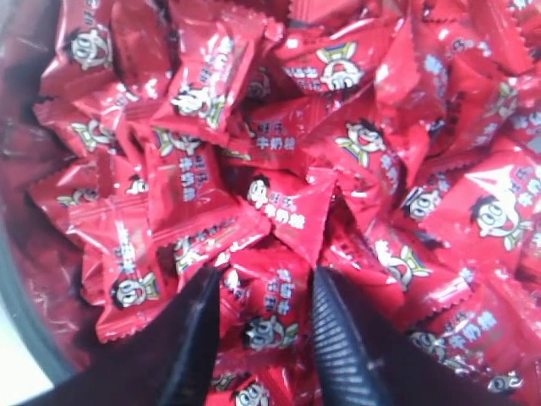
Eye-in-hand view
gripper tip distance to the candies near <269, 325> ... 9 millimetres
